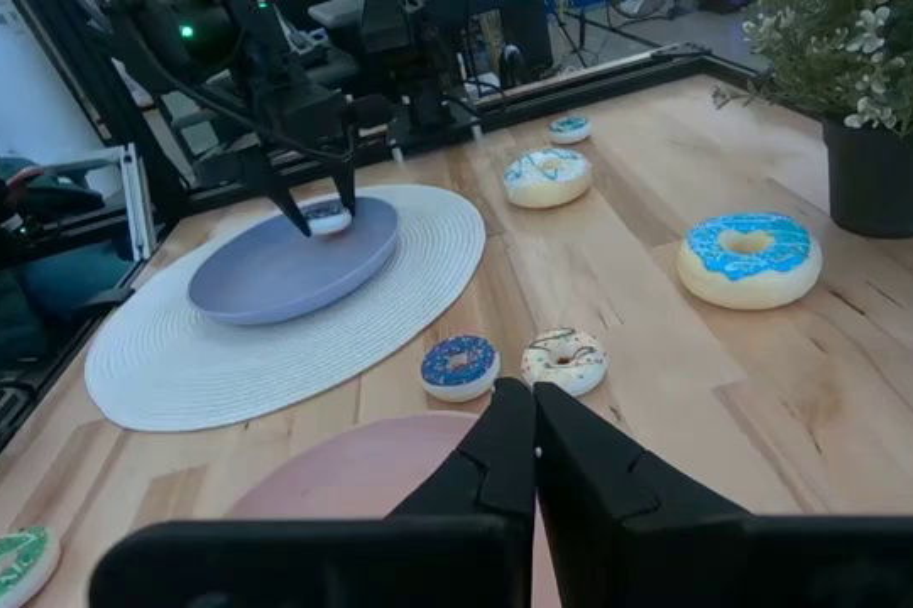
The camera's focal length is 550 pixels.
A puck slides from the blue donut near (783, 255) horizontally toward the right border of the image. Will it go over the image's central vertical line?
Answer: no
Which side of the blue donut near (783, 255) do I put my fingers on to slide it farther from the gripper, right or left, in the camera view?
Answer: left
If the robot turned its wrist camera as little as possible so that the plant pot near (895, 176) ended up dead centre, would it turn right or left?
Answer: right
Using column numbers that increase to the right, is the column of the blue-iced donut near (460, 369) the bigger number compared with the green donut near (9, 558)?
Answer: yes
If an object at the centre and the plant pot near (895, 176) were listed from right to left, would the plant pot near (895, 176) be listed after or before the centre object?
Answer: before
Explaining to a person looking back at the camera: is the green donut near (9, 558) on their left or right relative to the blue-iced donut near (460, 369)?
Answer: right
